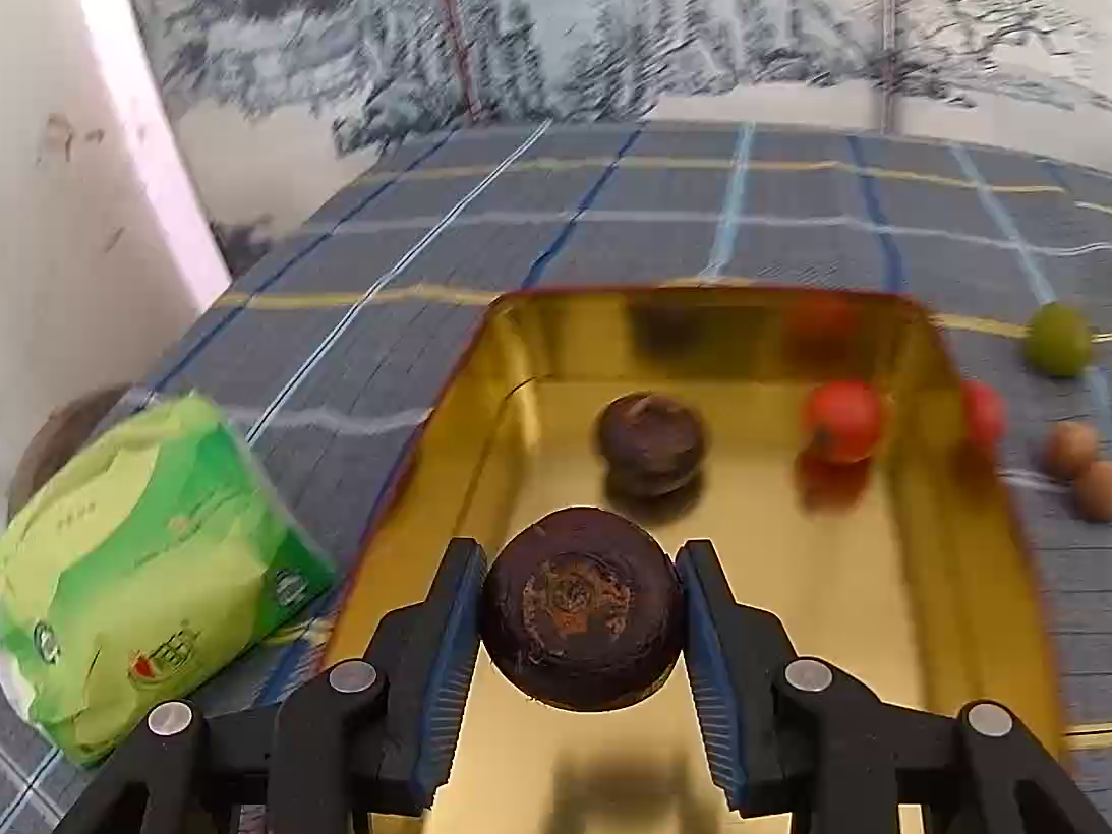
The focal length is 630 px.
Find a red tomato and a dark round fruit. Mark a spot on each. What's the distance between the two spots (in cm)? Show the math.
Red tomato: pixel (842, 410), depth ≈ 21.2 cm
Dark round fruit: pixel (583, 617), depth ≈ 9.8 cm
Offset in the image plane ≈ 9.9 cm
Depth offset = 21.2 − 9.8 = 11.4 cm
Total distance = √(offset in the image plane² + depth offset²) = √(9.9² + 11.4²) = 15.1 cm
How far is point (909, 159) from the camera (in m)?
0.472
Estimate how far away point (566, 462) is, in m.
0.248
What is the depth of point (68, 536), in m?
0.152
